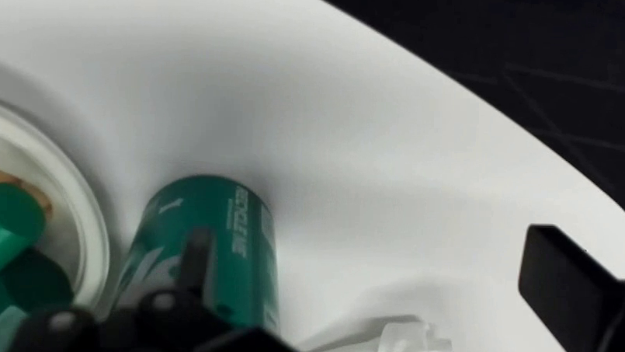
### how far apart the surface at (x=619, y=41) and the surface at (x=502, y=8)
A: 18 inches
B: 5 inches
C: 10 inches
C: 10 inches

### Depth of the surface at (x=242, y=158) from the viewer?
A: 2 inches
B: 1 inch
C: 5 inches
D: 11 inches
D: 11 inches

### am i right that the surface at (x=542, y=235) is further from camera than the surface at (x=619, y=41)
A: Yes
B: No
B: No

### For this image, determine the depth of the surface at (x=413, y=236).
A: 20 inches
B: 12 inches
B: 12 inches

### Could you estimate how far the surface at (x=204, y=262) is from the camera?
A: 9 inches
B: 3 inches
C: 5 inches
C: 5 inches

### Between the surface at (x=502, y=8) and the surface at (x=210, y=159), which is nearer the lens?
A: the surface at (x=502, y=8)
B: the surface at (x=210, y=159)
B: the surface at (x=210, y=159)

